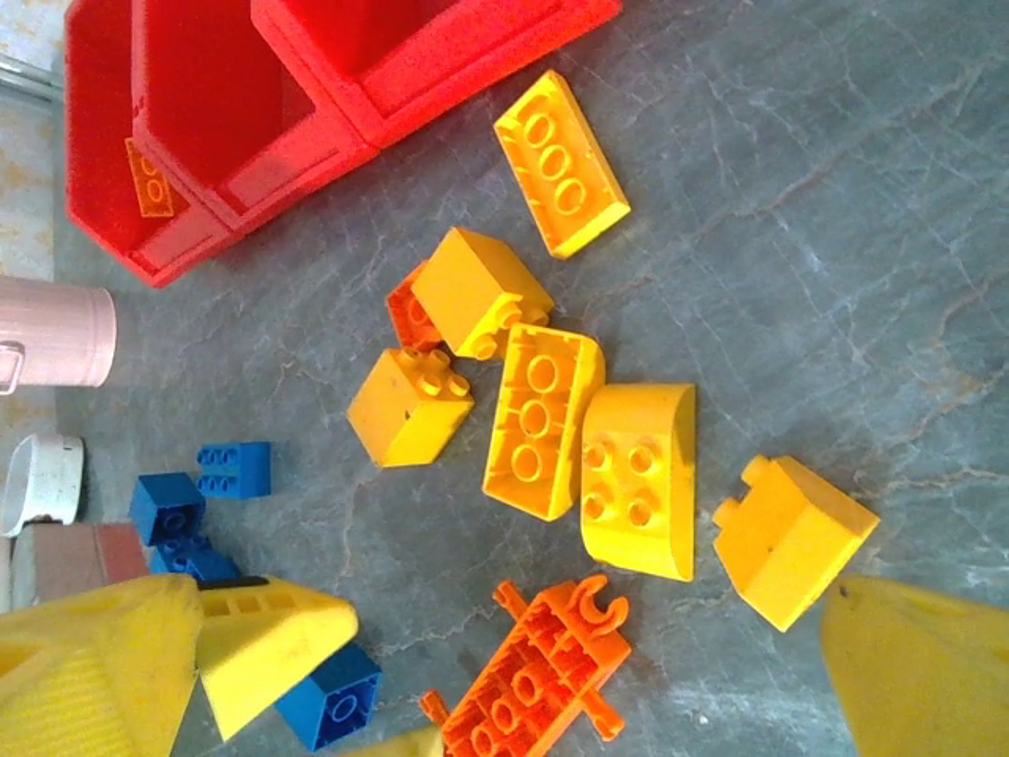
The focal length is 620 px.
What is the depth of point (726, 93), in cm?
19.8
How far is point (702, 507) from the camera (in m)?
0.197
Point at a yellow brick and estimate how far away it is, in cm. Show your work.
Pixel: (639, 434)
Opposite edges: (638, 385), (638, 570)
Apparent span = 570 - 385 = 185 px
Physical span ≈ 5.9 cm
Distance from the camera = focal length · physical span / apparent span = 620 · 5.9 / 185 = 19.8 cm
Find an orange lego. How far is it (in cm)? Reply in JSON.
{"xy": [562, 650], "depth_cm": 20.5}
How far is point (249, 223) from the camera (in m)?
0.330
